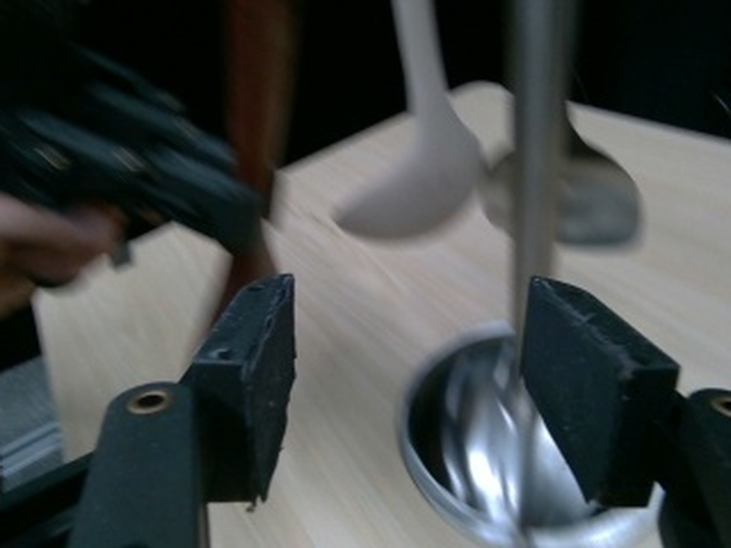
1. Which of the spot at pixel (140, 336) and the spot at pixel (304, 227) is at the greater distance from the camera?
The spot at pixel (304, 227)
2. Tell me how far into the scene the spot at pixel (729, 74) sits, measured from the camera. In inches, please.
About 52.3 inches
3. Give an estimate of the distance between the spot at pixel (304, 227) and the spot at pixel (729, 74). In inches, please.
About 56.1 inches
